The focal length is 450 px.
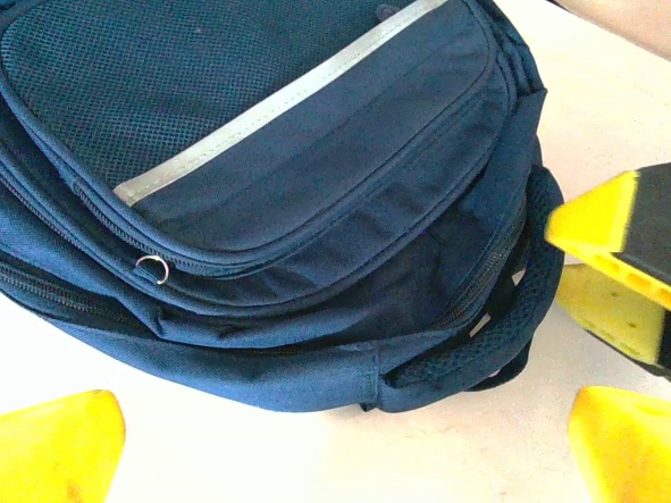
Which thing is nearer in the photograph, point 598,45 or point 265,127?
point 265,127

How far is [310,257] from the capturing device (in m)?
0.199

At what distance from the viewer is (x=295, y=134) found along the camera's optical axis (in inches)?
8.04

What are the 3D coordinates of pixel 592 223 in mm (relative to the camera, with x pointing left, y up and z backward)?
(-99, 11, -170)

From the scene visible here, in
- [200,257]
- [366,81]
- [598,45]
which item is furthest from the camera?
[598,45]

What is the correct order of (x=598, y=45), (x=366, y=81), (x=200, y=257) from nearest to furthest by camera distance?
1. (x=200, y=257)
2. (x=366, y=81)
3. (x=598, y=45)

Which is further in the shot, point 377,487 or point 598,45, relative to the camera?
point 598,45

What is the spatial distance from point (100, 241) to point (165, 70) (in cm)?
8.3

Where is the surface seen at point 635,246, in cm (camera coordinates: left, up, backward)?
(-10.5, 0.2, -15.5)

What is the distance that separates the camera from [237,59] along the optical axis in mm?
211

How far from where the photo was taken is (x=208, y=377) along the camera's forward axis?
0.178 metres

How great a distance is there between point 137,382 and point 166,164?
97mm

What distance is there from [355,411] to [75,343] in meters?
0.133

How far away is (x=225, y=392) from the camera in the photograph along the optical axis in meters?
0.182

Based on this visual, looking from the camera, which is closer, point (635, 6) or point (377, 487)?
point (377, 487)

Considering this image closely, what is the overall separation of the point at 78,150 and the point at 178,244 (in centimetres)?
5.4

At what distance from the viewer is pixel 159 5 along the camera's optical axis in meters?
0.208

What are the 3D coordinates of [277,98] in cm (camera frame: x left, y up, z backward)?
(2.7, 7.1, -20.7)

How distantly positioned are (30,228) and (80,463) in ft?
0.418

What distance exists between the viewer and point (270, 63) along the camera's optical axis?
21.4cm

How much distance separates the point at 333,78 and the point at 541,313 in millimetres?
148

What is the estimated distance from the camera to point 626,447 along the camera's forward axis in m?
0.077

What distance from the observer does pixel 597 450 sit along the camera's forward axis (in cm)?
8.5
